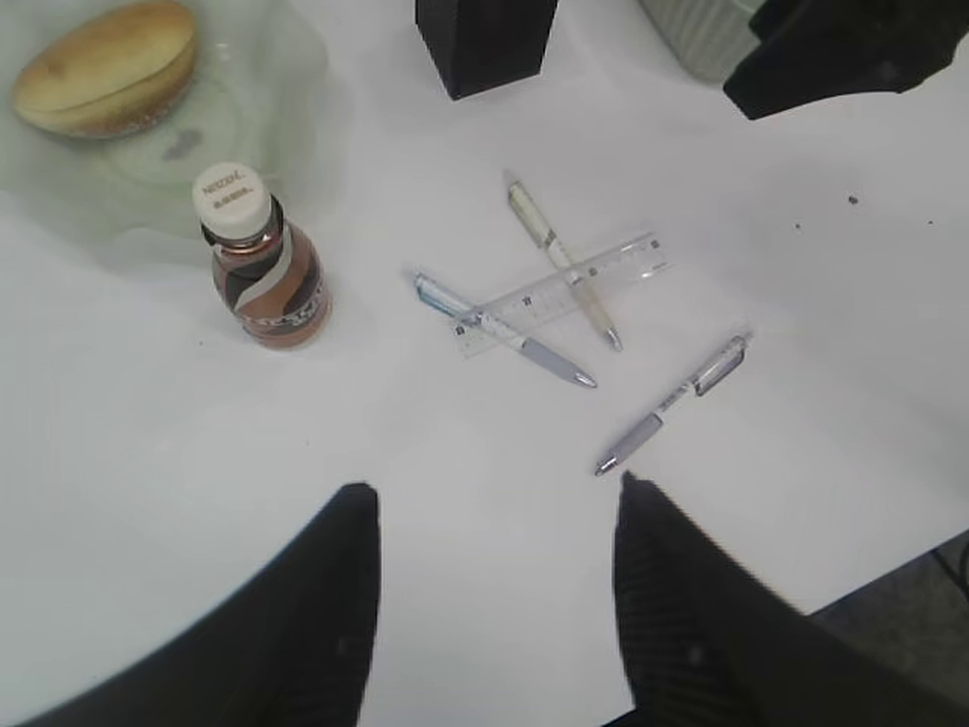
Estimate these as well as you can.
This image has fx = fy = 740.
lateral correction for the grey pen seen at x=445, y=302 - left
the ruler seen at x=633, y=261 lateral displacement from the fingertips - 0.098 metres right
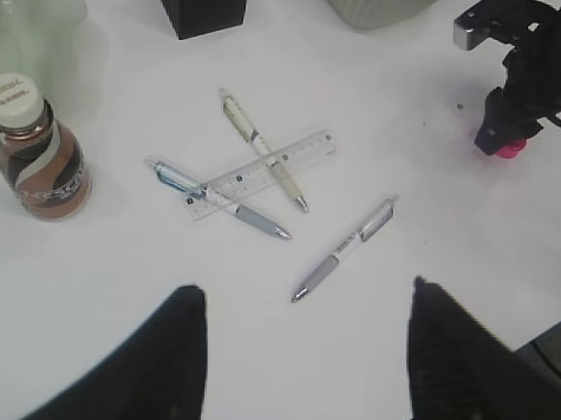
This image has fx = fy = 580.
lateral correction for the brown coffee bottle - left
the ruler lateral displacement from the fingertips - 0.058 metres left
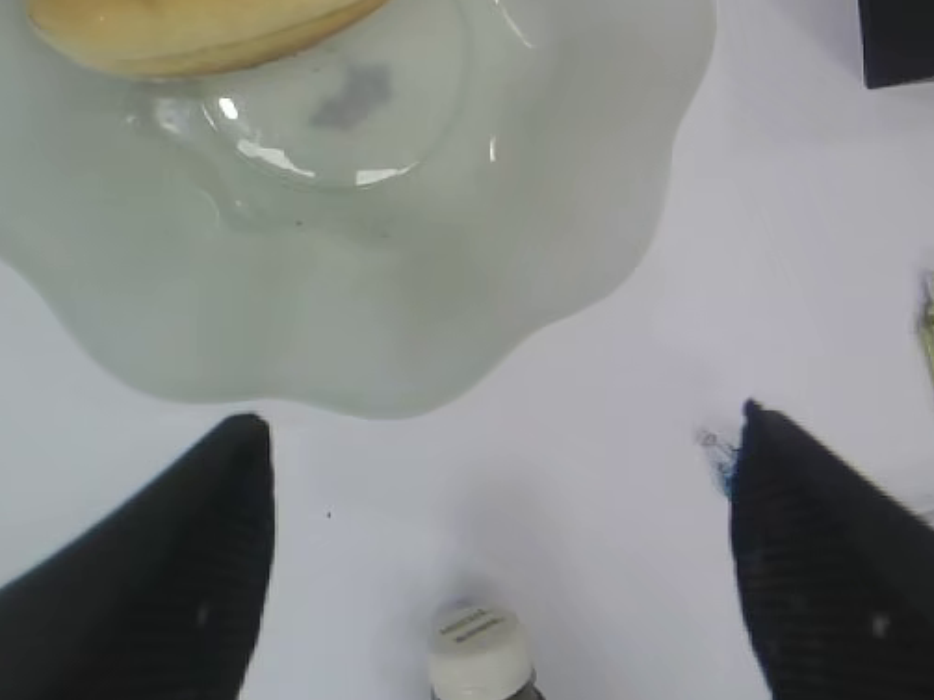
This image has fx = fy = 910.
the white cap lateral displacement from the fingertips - 0.006 metres left
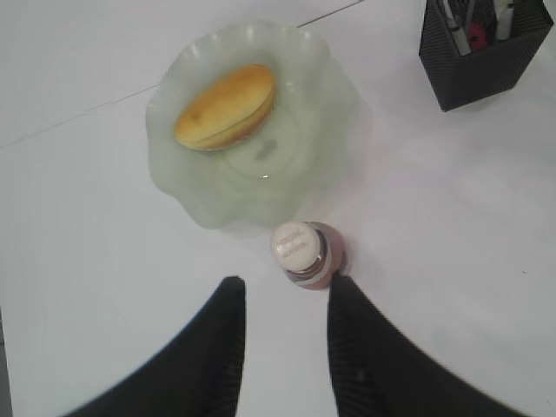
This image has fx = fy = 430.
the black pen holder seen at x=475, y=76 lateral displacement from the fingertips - 0.166 metres right
